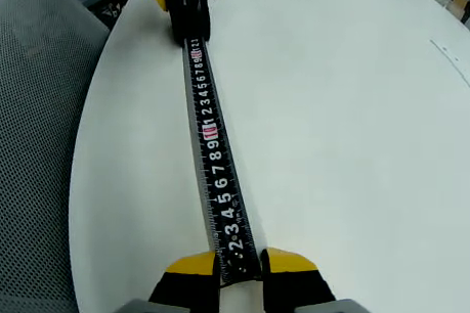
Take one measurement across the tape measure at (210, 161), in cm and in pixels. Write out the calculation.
Actual span ≈ 2.7 cm
Opposite edges: (196, 165), (231, 156)
Span in the image = √((231 - 196)² + (165 - 156)²) = 36 px
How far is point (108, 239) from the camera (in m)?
0.130
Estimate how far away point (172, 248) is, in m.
0.129
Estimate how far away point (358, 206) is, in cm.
13.8
